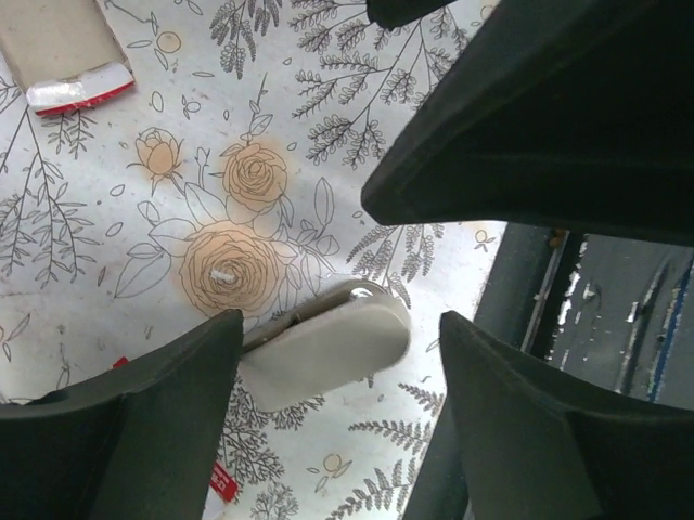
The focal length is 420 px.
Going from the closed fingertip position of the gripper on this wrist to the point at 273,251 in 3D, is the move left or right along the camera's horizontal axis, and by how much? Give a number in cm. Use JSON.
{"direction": "left", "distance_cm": 2.8}

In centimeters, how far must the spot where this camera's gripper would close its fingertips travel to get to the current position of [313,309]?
1.9

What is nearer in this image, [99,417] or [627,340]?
[99,417]

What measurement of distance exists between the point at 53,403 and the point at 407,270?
0.464 ft

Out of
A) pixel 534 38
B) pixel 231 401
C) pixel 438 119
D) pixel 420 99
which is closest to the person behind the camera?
pixel 534 38

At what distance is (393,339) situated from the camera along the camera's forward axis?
13.2 centimetres

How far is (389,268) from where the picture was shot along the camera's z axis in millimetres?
186

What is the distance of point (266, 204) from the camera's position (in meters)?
0.177

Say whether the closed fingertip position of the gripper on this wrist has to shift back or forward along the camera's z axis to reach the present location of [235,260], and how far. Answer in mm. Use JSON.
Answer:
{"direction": "forward", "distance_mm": 24}

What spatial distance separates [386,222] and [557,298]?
141mm

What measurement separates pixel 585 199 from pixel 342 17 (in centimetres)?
15.2

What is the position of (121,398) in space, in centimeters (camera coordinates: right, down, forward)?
(-4.0, 2.3, 7.4)

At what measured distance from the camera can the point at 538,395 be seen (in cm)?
7.6

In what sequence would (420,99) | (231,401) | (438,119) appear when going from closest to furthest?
(438,119) → (231,401) → (420,99)

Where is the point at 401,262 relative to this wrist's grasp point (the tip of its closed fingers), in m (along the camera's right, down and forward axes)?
(0.027, -0.020, 0.038)

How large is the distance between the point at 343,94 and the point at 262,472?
16.4cm

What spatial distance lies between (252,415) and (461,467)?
0.327ft

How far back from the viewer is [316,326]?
13.4 centimetres

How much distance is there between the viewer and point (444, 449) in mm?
190

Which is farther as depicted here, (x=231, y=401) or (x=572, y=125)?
(x=231, y=401)

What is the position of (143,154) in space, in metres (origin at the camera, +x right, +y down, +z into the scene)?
(-0.083, -0.045, 0.168)

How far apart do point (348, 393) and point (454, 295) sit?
65 mm

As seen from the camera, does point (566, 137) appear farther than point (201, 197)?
No

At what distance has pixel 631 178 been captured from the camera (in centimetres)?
7.8

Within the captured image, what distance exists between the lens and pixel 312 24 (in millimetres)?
184

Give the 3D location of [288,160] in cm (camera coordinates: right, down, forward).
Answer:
(-2.6, -4.5, 17.9)

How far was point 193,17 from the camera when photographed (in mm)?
174
